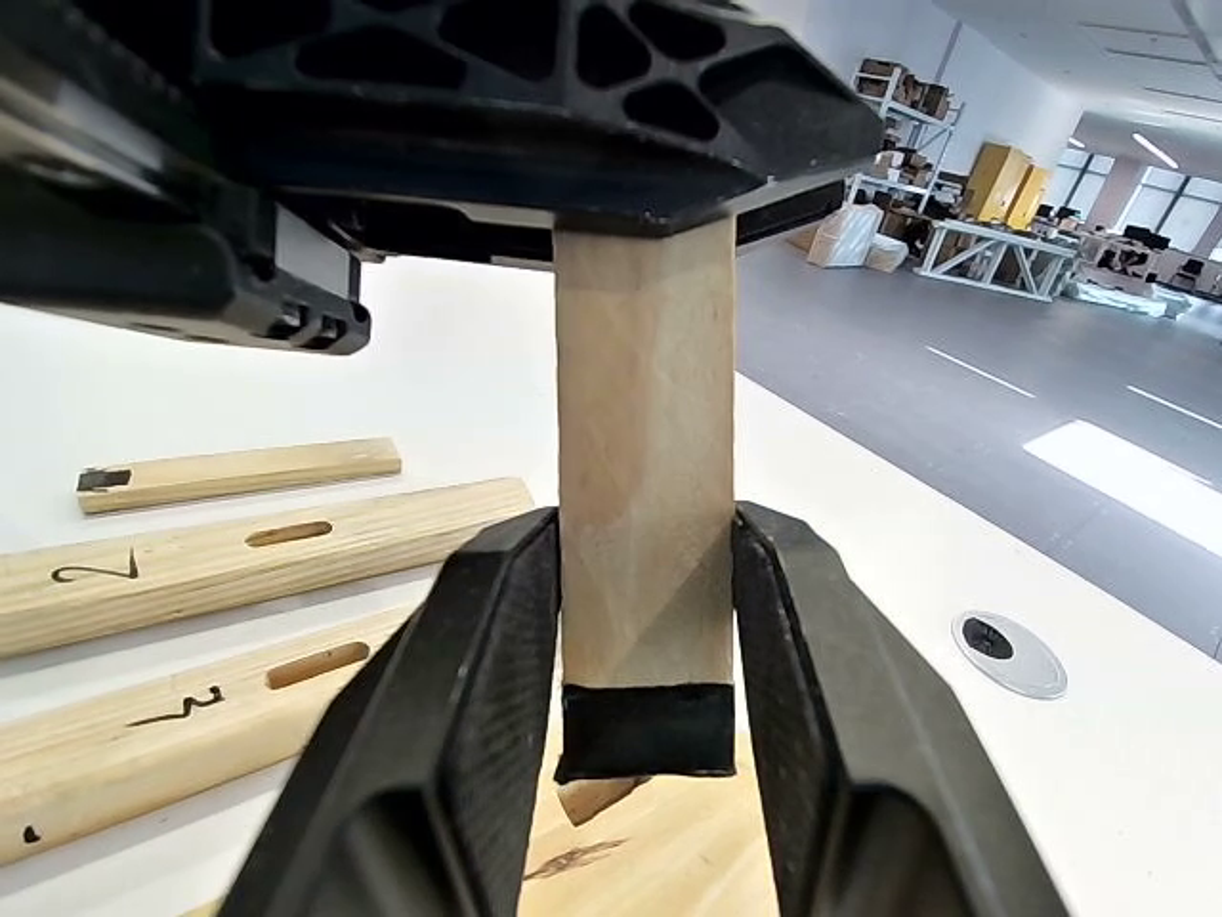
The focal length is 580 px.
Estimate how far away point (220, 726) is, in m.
0.179
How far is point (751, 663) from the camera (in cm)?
8.1
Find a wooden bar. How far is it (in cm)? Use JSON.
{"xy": [163, 482], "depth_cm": 27.9}
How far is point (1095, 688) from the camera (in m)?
0.308
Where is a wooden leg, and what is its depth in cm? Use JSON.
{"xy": [642, 304], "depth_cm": 8.9}
